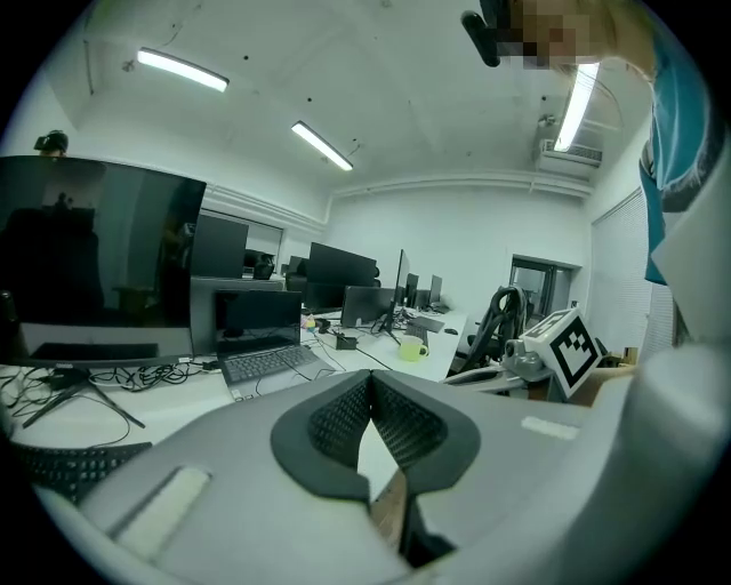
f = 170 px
[request] How far away does the spot at (328, 349) sit from the point where this was shot?
[reply] 0.68m.
[request] How much distance separates the camera from the spot at (339, 200)?
[reply] 3.74m.
[request] Report the depth value at the spot at (414, 313).
[reply] 1.80m.
[request] Compute the depth of the spot at (356, 318) in camera coordinates.
[reply] 1.03m.
